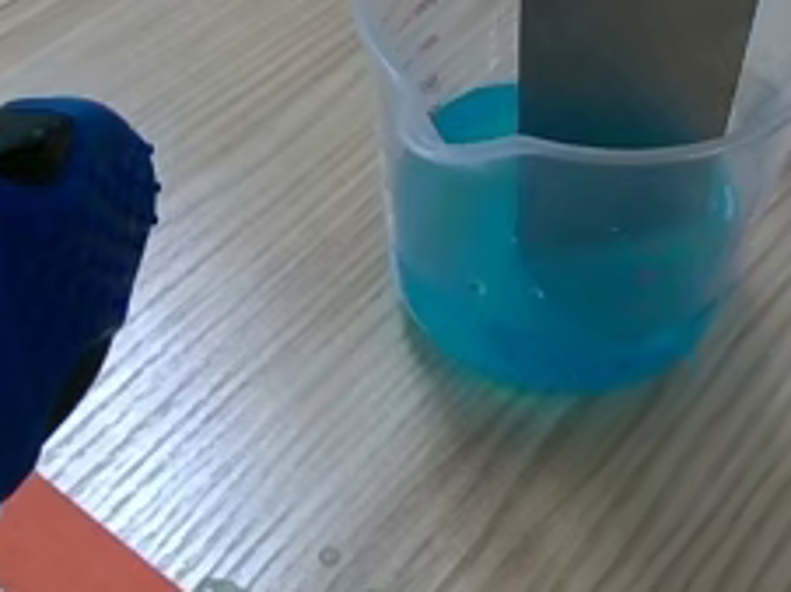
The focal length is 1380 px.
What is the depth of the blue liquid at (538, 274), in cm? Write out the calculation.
True span ≈ 6.9 cm
Opposite edges: (401, 271), (730, 279)
Apparent span = sqrt((730 - 401)^2 + (279 - 271)^2) = 329 px
Depth = focal length * true span / apparent span = 1380 * 6.9 / 329 = 28.9 cm
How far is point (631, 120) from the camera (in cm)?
24.7
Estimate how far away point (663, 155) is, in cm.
23.9
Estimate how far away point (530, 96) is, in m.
0.237
